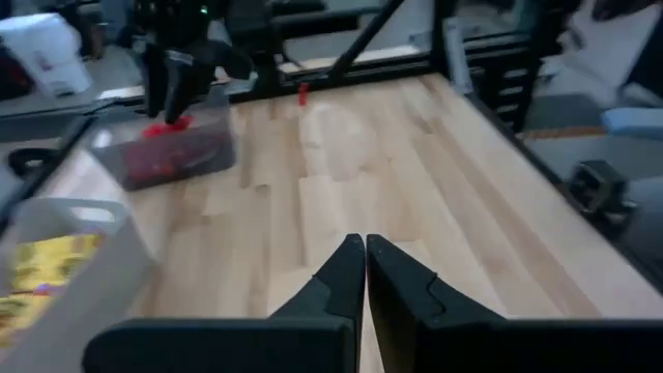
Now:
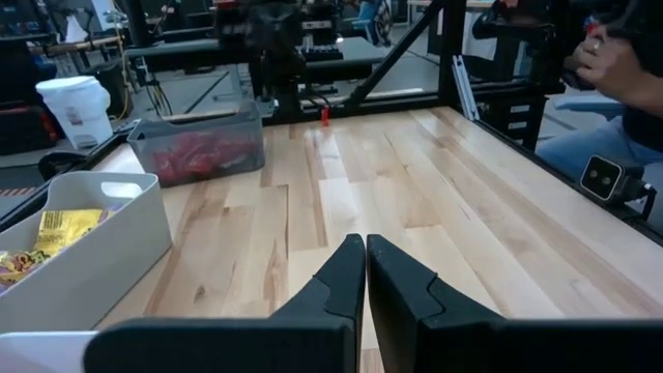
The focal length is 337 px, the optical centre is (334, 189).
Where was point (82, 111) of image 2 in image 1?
[51, 55]
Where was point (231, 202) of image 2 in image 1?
[211, 209]
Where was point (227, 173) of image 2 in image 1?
[204, 170]
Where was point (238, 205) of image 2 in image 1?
[218, 213]
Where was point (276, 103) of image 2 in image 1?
[254, 75]
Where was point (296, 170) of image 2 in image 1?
[277, 164]
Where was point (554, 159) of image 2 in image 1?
[543, 150]
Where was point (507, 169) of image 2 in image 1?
[493, 164]
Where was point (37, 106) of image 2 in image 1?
[2, 51]
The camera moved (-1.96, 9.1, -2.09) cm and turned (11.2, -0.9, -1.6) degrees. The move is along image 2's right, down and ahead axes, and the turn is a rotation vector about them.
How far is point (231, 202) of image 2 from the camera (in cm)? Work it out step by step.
In image 1: (211, 209)
Lens distortion: small
With the camera's turn undone = (211, 209) rotated by (-11.2, 0.9, 1.6) degrees = (212, 273)
Shift in y = 273 - 202 = 71 px
Pixels from centre = 273 - 189 = 84 px
Depth = (focal length * move down - pixels from centre * move ahead) / shift = (337 * 9.1 - 84 * (-2.09)) / 71 = (3066.7 - (-175.56)) / 71 = 3242.26 / 71 = 45.7 cm
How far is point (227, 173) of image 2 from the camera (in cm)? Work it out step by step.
In image 1: (204, 170)
Lens distortion: small
With the camera's turn undone = (204, 170) rotated by (-11.2, 0.9, 1.6) degrees = (209, 233)
Shift in y = 233 - 173 = 60 px
Pixels from centre = 233 - 189 = 44 px
Depth = (focal length * move down - pixels from centre * move ahead) / shift = (337 * 9.1 - 44 * (-2.09)) / 60 = (3066.7 - (-91.96)) / 60 = 3158.66 / 60 = 52.6 cm
